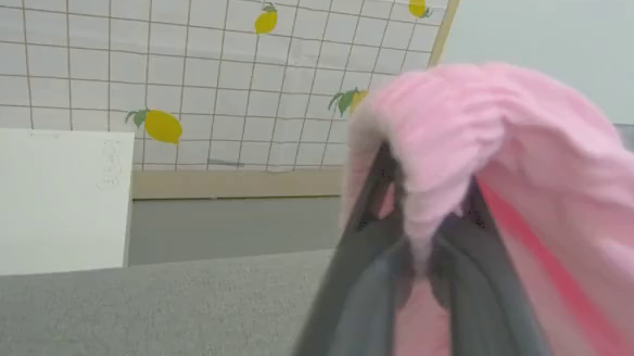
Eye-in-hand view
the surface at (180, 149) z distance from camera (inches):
35.8
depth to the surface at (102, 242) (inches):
27.7
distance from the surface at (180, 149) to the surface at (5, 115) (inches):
9.6
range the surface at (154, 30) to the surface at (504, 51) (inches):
27.5
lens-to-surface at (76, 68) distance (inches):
30.7
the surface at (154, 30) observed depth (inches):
30.0
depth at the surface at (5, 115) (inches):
31.8
